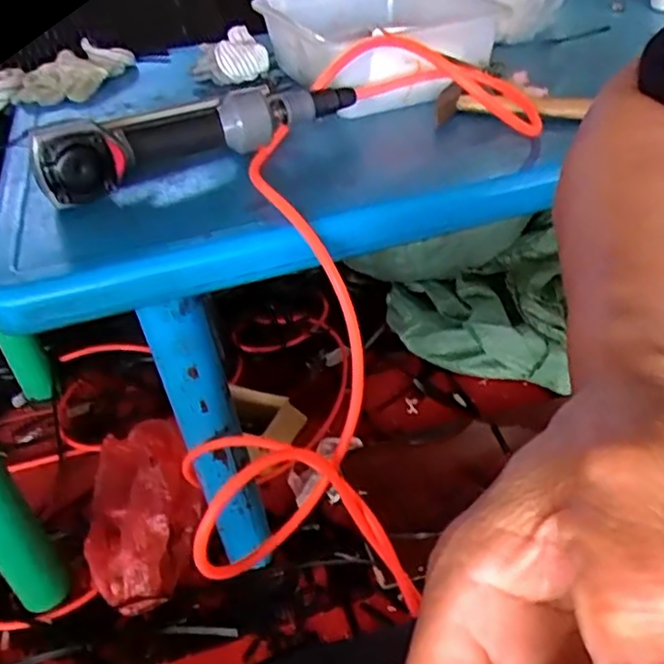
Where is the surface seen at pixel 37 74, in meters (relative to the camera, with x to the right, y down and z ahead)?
(-0.383, -0.335, 0.863)

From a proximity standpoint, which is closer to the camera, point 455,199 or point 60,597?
point 455,199

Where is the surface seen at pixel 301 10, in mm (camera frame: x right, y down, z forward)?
(-40, -425, 876)

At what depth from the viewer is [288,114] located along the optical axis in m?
0.599

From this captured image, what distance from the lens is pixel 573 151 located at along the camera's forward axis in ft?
0.999

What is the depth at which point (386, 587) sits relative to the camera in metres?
0.790

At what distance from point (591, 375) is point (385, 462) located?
76.3 cm

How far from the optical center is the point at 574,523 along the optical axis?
138mm

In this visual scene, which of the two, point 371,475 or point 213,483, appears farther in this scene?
point 371,475

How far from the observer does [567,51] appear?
2.783 ft

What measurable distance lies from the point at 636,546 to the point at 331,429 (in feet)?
2.968

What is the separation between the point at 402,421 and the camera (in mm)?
1028

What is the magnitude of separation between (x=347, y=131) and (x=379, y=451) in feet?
1.565

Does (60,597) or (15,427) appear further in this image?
(15,427)

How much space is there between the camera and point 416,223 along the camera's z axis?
0.520 m

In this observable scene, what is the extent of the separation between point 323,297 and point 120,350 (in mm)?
377

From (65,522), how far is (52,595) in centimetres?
13.3

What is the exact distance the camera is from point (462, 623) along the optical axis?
0.149 meters

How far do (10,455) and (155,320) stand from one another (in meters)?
0.649

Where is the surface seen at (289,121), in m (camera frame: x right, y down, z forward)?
(-0.038, -0.191, 0.601)

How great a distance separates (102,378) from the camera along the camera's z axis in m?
1.159

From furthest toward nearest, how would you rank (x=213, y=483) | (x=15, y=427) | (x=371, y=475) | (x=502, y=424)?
(x=15, y=427) > (x=502, y=424) > (x=371, y=475) > (x=213, y=483)

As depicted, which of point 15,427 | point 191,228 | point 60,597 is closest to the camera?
point 191,228
